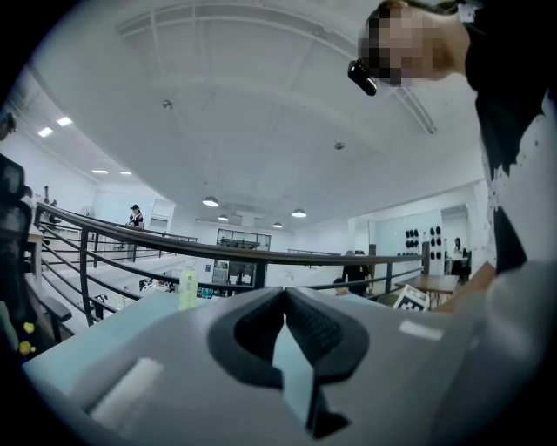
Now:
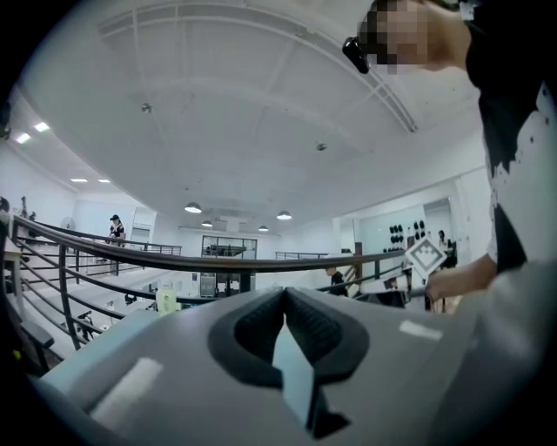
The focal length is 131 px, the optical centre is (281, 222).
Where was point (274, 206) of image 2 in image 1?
[290, 204]
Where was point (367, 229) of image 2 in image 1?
[383, 232]
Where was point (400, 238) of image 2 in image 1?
[416, 243]
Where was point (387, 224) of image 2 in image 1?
[403, 228]
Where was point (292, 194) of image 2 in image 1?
[308, 192]
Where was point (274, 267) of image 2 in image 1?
[287, 260]
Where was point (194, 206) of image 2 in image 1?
[212, 199]
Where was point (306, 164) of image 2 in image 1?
[324, 162]
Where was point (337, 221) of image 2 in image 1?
[352, 222]
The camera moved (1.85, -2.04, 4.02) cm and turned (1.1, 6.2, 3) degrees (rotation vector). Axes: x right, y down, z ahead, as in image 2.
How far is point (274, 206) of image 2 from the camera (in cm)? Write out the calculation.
In image 1: (290, 204)
Lens distortion: small
Without the rotation = (290, 204) rotated by (-1.1, -6.2, -3) degrees = (275, 207)
Disparity in x = 275 - 274 = 1 px, too small to triangulate
Depth ≈ 644.9 cm
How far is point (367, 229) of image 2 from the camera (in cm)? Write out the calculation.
In image 1: (383, 232)
Lens distortion: too large to triangulate
Depth ≈ 484.3 cm
